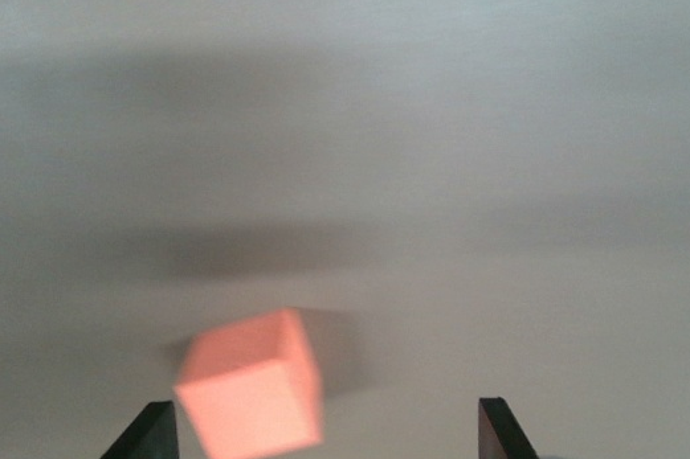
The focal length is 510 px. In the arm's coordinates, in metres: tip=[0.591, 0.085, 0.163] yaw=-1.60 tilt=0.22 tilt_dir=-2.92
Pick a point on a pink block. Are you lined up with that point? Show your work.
Pink block: at (249, 385)
Spot straight below the gripper: (328, 231)
Gap right in the image ≈ -0.045 m
Gap up in the image ≈ -0.066 m
Image right, in the arm's axes = (cos(yaw), sin(yaw)) = (cos(-1.60), sin(-1.60)) = (-0.029, -1.000)
Image up, in the arm's axes = (-sin(yaw), cos(yaw)) = (1.000, -0.029)
Move = gap right · image right + gap up · image up = -0.045 · (-0.029, -1.000) + (-0.066) · (1.000, -0.029) = (-0.065, 0.047) m
Target = tip + move = (0.591, 0.085) + (-0.065, 0.047) = (0.526, 0.132) m
Distance to move = √((-0.065)² + 0.047²) = 0.080 m
Lined up (within 0.02 m)? 0.080 ≥ 0.02, so no
